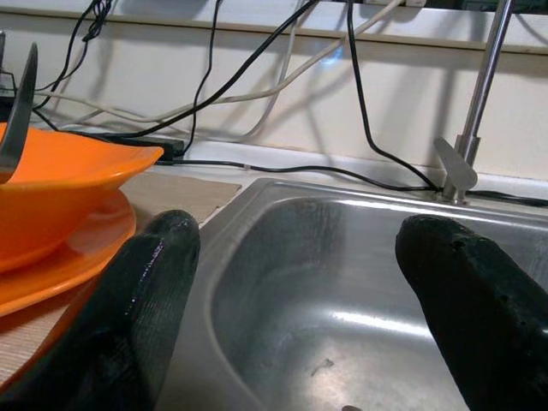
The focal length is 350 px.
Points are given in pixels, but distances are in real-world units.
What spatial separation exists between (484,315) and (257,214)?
0.953 feet

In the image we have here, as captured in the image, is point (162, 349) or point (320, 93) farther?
point (320, 93)

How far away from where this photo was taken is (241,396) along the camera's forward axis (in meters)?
0.124

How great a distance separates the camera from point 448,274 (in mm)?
78

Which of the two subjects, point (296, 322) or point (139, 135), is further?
point (139, 135)

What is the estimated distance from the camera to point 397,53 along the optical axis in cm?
48.7

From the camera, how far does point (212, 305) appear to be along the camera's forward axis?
188 millimetres

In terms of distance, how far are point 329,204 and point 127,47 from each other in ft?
1.335

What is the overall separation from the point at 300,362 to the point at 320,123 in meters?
0.339

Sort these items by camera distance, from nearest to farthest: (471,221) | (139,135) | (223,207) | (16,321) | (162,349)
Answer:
1. (162,349)
2. (16,321)
3. (223,207)
4. (471,221)
5. (139,135)

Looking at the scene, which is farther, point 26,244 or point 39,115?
point 39,115

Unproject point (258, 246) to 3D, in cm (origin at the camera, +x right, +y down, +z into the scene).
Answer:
(-1.8, 4.6, 34.8)

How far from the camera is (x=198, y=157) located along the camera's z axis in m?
0.544

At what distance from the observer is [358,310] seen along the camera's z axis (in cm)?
47.0

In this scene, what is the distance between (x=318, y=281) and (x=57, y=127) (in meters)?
0.493

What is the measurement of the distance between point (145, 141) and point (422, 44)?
1.382ft

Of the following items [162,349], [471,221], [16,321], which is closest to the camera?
[162,349]

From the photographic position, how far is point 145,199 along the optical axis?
1.124 feet

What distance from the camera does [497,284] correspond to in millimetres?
64

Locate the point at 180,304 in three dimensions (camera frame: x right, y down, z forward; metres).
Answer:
(-0.023, 0.025, 0.083)

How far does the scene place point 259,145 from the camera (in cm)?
55.5

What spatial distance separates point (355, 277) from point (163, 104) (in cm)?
40.1

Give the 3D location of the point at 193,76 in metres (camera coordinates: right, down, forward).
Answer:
(-0.129, -0.195, 0.535)
